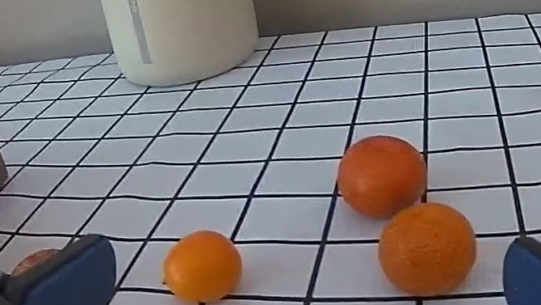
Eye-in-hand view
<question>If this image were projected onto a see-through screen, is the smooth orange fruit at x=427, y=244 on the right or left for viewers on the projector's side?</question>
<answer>right</answer>
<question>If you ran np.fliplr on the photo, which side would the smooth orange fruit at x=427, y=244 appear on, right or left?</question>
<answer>left</answer>
